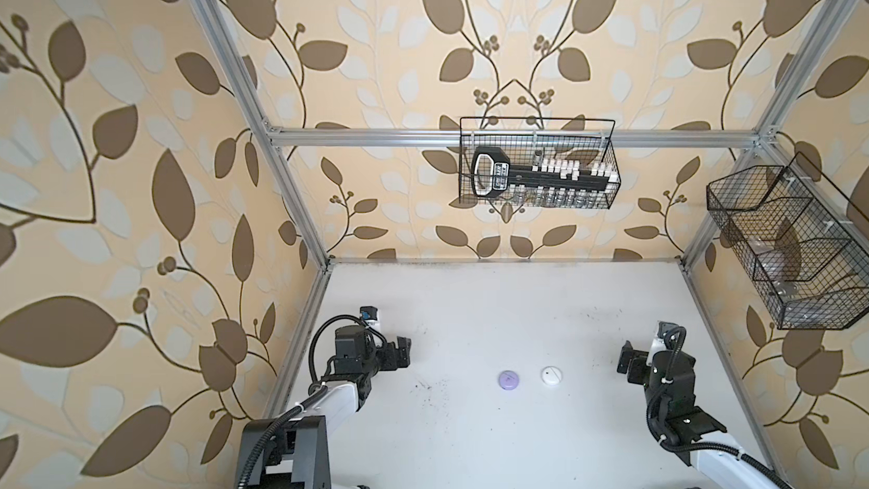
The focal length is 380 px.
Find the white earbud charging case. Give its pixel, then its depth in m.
(552, 375), 0.955 m
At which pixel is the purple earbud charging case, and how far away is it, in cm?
(508, 380), 94.3 cm
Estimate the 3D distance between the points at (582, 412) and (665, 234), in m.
0.633
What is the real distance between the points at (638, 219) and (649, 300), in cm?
24.2
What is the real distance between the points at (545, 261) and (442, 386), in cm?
53.5
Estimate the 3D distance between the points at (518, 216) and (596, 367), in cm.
48.3
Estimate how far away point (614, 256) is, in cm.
124.7
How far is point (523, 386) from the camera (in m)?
0.956
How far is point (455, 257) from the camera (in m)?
1.260
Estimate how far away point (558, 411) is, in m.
0.925
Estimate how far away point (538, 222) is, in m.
1.138
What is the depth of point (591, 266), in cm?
123.0
